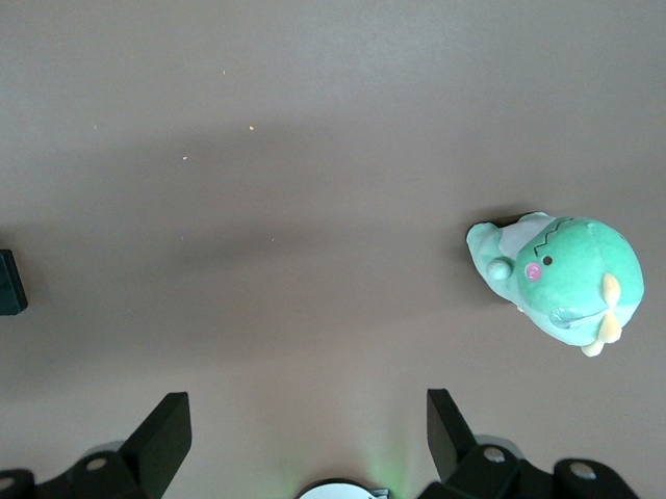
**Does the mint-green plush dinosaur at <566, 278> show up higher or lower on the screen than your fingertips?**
In the image, the mint-green plush dinosaur at <566, 278> appears higher than the fingertips.

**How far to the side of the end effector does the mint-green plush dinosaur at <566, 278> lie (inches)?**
Approximately 8.5 inches to the right.

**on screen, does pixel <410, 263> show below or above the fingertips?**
Pixel <410, 263> appears above the fingertips in the photo.

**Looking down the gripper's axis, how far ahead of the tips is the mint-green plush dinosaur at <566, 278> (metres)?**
0.187 metres or so.

